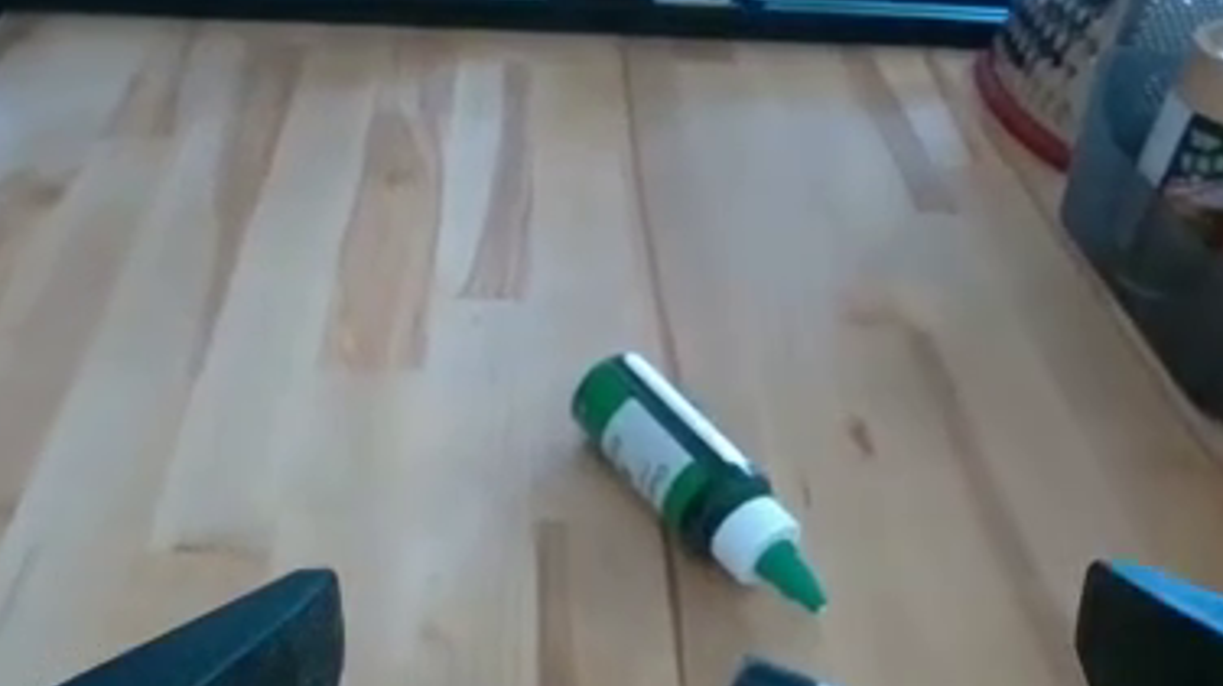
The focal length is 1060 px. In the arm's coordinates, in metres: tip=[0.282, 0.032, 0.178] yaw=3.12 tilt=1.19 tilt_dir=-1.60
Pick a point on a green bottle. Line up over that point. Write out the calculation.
Green bottle: pixel (704, 486)
Where the gripper would land: below the picture
Offset right in the picture ≈ 0.014 m
Offset up in the picture ≈ 0.177 m
Picture right, in the arm's axes = (cos(yaw), sin(yaw)) = (cos(3.12), sin(3.12)) = (-1.000, 0.022)
Picture up, in the arm's axes = (-sin(yaw), cos(yaw)) = (-0.022, -1.000)
Move = offset right · picture right + offset up · picture up = 0.014 · (-1.000, 0.022) + 0.177 · (-0.022, -1.000) = (-0.018, -0.177) m
Goal = tip + move = (0.282, 0.032) + (-0.018, -0.177) = (0.264, -0.145) m
Distance to move = √((-0.018)² + (-0.177)²) = 0.178 m
Lined up already (within 0.02 m)? 0.178 ≥ 0.02, so no
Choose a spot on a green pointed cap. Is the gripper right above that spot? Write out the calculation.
Green pointed cap: pixel (785, 573)
Where the gripper would land: below the picture
Offset right in the picture ≈ 0.040 m
Offset up in the picture ≈ 0.152 m
Picture right, in the arm's axes = (cos(yaw), sin(yaw)) = (cos(3.12), sin(3.12)) = (-1.000, 0.022)
Picture up, in the arm's axes = (-sin(yaw), cos(yaw)) = (-0.022, -1.000)
Move = offset right · picture right + offset up · picture up = 0.040 · (-1.000, 0.022) + 0.152 · (-0.022, -1.000) = (-0.043, -0.151) m
Goal = tip + move = (0.282, 0.032) + (-0.043, -0.151) = (0.239, -0.119) m
Distance to move = √((-0.043)² + (-0.151)²) = 0.157 m
Lined up (within 0.02 m)? 0.157 ≥ 0.02, so no
